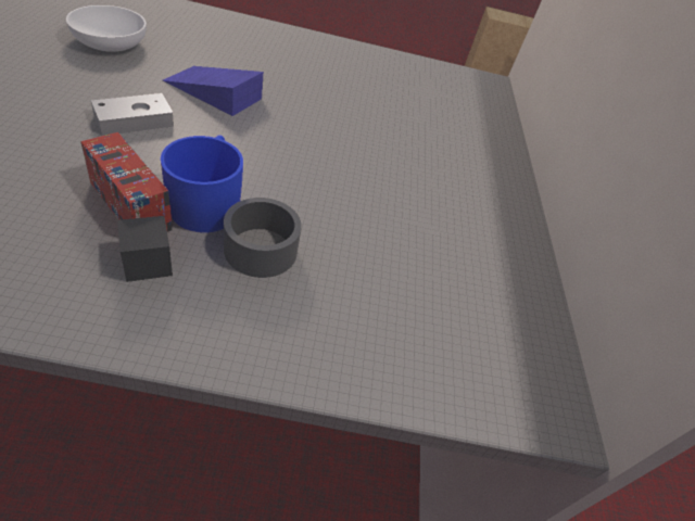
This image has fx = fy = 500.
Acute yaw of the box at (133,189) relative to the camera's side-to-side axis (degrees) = 49°
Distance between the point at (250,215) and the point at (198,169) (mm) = 104 millimeters
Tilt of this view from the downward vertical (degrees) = 44°
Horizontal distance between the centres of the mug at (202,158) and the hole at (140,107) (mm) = 219 millimeters
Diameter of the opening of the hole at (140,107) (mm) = 27 millimeters
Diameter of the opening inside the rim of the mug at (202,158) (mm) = 89 millimeters
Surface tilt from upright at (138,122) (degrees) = 1°
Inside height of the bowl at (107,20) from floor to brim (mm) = 40 millimeters
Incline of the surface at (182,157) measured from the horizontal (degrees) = 89°
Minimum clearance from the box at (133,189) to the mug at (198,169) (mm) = 5 millimeters
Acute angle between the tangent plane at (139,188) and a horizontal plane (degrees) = 0°
